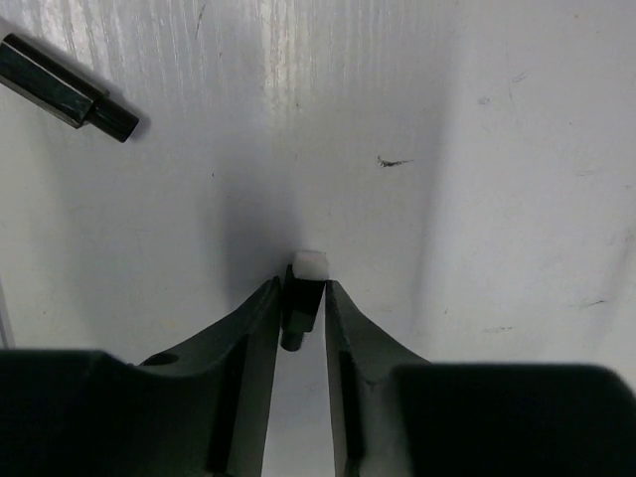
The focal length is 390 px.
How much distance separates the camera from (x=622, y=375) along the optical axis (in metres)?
0.232

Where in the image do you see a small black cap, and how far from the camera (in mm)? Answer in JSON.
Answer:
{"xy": [303, 296], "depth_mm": 146}

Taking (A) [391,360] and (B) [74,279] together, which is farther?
(B) [74,279]

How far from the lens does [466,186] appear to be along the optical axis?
15.4 cm

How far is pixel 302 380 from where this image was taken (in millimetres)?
175

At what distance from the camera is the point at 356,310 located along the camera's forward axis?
0.110 metres

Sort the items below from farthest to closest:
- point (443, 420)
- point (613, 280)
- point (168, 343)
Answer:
point (613, 280) > point (168, 343) > point (443, 420)

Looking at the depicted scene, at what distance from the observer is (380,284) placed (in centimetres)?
16.4

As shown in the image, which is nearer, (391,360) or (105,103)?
(391,360)

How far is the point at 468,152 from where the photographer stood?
0.148 m

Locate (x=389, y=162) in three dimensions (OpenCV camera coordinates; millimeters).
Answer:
(26, -29, 142)

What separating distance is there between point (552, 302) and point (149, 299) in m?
0.186

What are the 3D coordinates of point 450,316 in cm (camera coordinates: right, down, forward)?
(6.2, 3.5, 18.0)

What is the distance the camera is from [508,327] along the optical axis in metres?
0.192

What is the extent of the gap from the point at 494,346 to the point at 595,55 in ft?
0.440

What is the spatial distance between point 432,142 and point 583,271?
0.112 metres

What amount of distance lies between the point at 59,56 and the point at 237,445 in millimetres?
112

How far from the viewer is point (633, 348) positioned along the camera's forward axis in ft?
0.735
